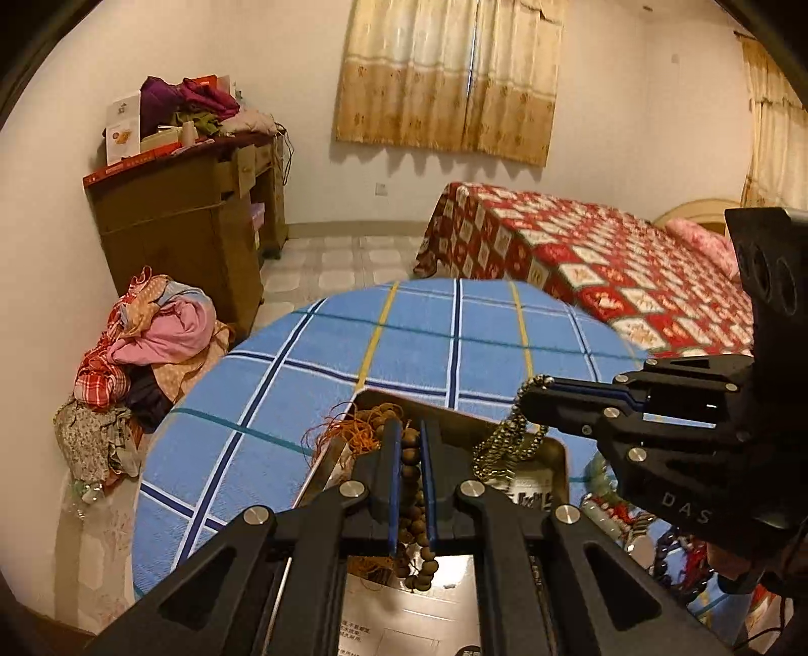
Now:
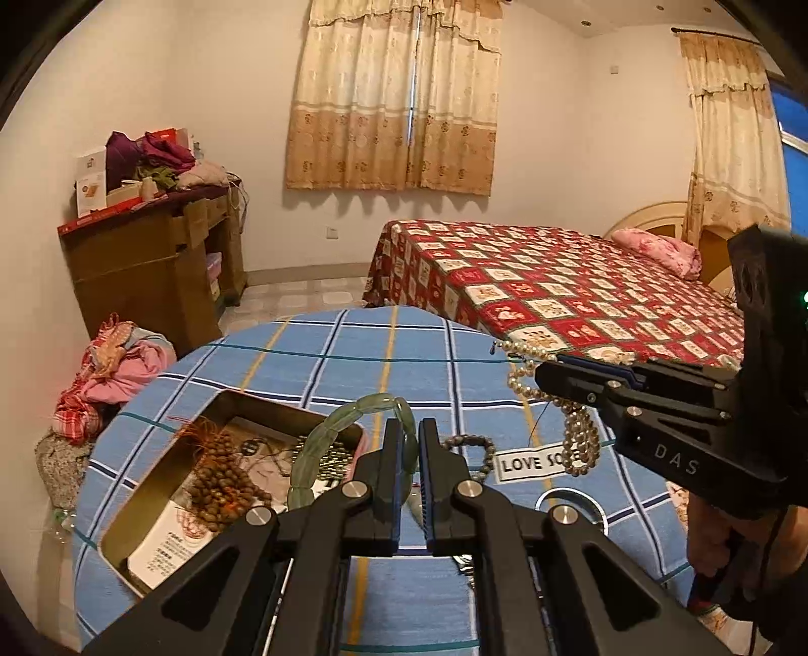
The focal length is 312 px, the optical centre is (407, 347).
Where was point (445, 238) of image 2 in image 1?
[518, 207]
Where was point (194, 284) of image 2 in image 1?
[238, 235]
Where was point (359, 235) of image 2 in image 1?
[410, 193]
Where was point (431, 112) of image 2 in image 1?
[491, 76]
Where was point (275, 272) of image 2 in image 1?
[318, 226]
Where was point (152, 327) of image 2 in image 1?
[188, 281]
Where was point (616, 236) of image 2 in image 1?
[670, 225]
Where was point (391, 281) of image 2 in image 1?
[453, 245]
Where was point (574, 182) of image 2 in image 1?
[628, 164]
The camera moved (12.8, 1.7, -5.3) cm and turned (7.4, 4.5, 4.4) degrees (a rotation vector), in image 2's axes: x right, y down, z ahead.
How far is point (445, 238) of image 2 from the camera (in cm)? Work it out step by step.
In image 1: (518, 207)
Lens distortion: too large to triangulate
Depth ≈ 103.3 cm
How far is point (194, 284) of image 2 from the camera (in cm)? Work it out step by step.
In image 1: (238, 235)
Lens distortion: too large to triangulate
Depth ≈ 102.2 cm
